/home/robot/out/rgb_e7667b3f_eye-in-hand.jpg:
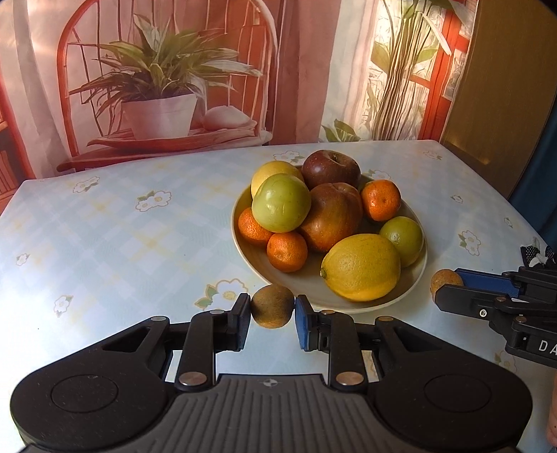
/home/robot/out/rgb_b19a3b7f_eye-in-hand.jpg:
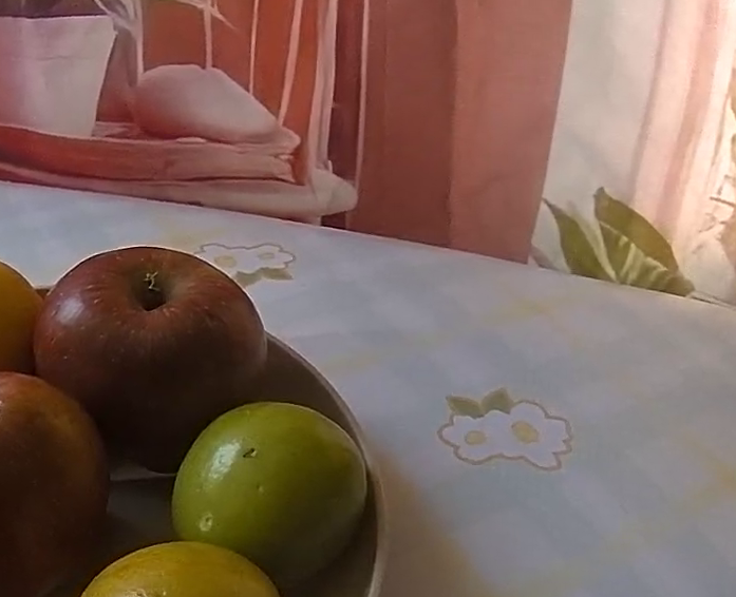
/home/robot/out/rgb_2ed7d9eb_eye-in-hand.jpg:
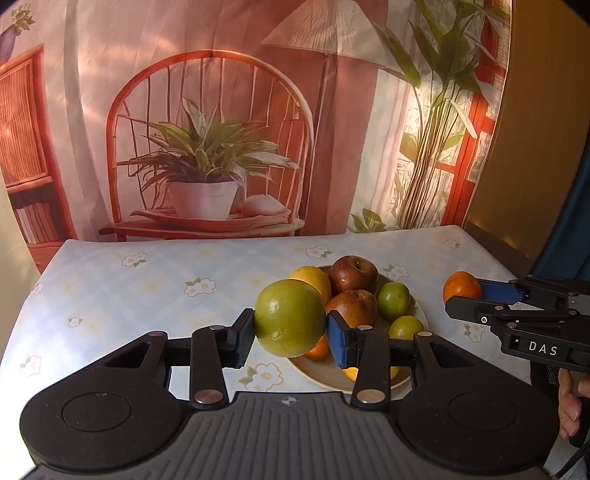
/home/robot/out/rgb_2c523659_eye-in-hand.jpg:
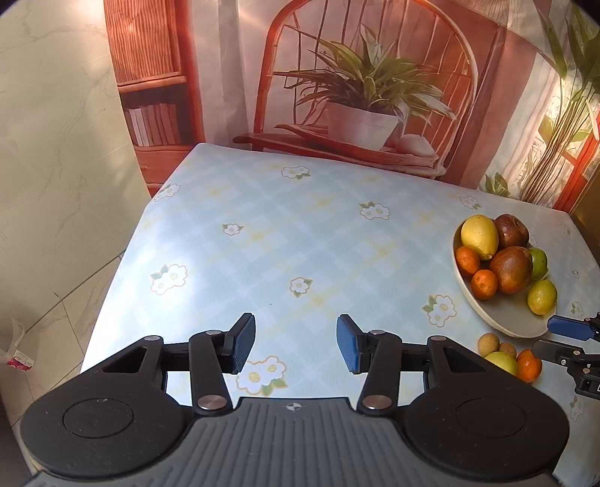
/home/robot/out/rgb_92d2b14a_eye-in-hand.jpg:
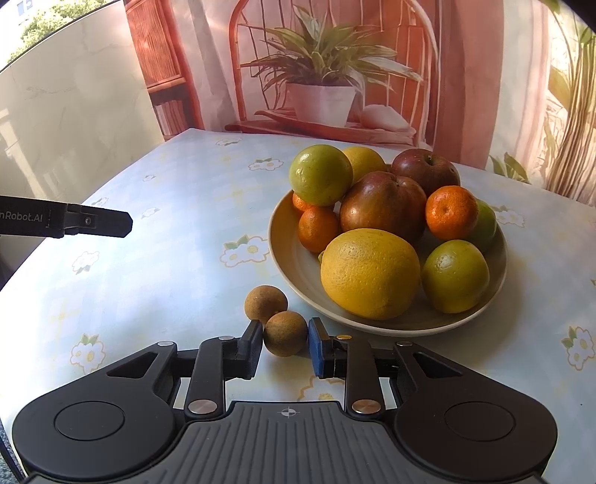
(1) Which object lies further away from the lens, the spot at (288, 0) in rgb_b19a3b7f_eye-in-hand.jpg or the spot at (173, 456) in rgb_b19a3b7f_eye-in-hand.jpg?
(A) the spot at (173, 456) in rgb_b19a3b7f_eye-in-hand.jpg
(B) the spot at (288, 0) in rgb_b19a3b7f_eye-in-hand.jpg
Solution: (B)
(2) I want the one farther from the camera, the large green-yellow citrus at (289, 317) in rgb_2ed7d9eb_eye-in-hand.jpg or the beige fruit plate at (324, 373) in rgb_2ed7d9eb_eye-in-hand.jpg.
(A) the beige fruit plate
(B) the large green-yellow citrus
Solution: (A)
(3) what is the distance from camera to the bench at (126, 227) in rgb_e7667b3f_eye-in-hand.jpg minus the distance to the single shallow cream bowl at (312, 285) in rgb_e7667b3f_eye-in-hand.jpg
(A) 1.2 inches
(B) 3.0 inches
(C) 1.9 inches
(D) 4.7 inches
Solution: (C)
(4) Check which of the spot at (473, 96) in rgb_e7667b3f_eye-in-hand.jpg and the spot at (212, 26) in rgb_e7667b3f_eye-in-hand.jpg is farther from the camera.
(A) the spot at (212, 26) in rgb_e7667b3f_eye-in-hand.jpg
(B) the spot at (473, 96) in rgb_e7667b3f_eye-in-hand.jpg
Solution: (B)
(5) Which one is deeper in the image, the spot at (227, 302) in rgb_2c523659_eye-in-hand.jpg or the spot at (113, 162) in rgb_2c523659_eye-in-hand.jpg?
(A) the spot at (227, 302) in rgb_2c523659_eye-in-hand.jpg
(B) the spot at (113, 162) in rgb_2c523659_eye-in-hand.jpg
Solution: (B)
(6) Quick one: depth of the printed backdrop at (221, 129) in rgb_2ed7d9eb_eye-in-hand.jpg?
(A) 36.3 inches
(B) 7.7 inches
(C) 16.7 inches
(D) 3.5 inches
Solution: (C)
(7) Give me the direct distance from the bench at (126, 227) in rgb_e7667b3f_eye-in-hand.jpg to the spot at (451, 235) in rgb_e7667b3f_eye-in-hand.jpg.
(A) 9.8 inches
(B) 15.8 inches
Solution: (B)
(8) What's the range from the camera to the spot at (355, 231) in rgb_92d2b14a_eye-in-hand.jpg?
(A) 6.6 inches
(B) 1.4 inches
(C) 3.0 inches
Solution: (A)
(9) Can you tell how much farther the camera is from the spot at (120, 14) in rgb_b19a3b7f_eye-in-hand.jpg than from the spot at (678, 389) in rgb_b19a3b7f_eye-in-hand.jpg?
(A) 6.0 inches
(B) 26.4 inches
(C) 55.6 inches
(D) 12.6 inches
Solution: (A)
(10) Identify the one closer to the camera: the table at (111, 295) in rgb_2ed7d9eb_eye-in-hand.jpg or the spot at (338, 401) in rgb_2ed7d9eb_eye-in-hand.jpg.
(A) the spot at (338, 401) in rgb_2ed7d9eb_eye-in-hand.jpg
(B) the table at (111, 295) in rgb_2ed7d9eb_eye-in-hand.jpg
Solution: (A)
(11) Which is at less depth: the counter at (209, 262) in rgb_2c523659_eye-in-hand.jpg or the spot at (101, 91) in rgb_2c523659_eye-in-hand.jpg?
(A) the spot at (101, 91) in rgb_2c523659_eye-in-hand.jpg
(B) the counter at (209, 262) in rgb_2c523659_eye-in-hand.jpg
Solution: (B)
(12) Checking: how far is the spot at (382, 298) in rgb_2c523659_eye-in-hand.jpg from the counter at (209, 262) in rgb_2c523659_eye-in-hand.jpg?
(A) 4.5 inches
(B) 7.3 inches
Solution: (B)
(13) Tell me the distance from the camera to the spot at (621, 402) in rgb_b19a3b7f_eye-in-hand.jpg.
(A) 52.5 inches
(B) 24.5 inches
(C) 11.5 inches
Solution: (C)
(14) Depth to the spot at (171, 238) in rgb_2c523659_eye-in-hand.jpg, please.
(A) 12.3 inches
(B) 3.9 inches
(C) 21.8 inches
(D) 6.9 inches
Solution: (A)
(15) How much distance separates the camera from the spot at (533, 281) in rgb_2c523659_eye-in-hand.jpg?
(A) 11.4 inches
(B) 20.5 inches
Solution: (A)
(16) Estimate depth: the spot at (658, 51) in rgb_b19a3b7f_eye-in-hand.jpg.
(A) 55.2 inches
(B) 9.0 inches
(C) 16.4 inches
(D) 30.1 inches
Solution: (C)
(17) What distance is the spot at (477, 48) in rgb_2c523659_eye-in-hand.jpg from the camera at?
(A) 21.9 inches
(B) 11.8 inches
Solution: (B)
